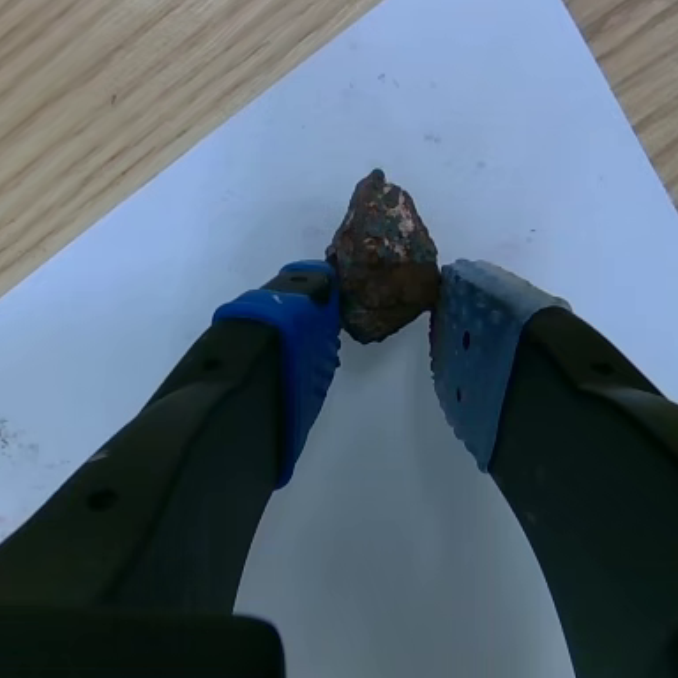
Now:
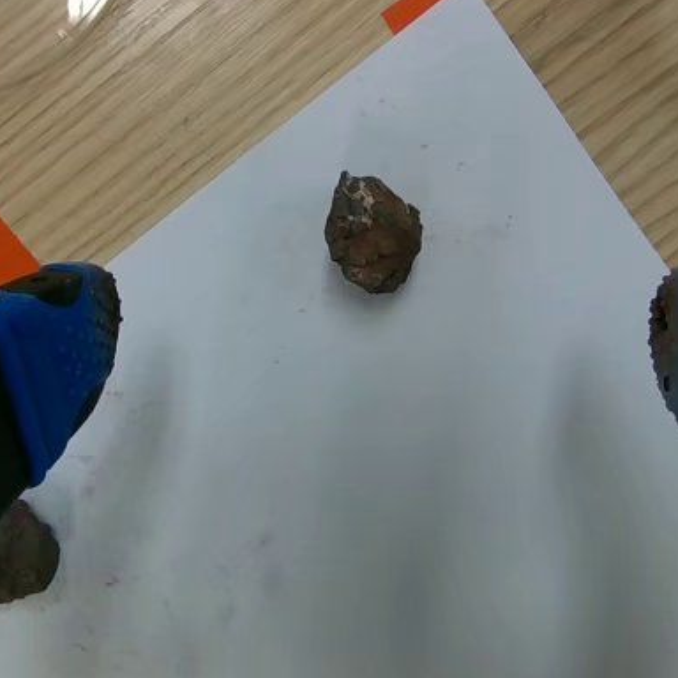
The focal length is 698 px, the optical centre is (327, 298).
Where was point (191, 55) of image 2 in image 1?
[120, 5]
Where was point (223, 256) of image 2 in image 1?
[167, 279]
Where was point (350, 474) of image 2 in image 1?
[325, 536]
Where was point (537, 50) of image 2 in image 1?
[594, 10]
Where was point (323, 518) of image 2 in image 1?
[292, 584]
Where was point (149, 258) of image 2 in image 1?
[69, 281]
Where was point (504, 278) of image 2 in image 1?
hidden
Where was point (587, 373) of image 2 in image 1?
hidden
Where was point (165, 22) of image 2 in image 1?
out of view
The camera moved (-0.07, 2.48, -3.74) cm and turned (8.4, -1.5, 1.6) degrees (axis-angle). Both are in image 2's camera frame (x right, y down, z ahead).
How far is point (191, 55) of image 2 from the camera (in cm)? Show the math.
Same point in image 1: (120, 5)
Lens distortion: small
Without the rotation = (120, 5) rotated by (-8.4, 1.5, -1.6) degrees = (143, 126)
Parallax in y = 126 − 55 = 71 px
Pixels from centre = 126 − 298 = -172 px
Depth = (focal length × move down − pixels from centre × move ahead) / parallax = (698 × 2.48 − (-172) × (-3.74)) / 71 = (1731.04 − 643.28) / 71 = 1087.76 / 71 = 15.3 cm
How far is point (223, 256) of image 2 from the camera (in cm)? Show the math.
Same point in image 1: (167, 279)
Lens distortion: small
Without the rotation = (167, 279) rotated by (-8.4, 1.5, -1.6) degrees = (186, 386)
Parallax in y = 386 − 256 = 130 px
Pixels from centre = 386 − 298 = 88 px
Depth = (focal length × move down − pixels from centre × move ahead) / parallax = (698 × 2.48 − 88 × (-3.74)) / 130 = (1731.04 − (-329.12)) / 130 = 2060.16 / 130 = 15.8 cm
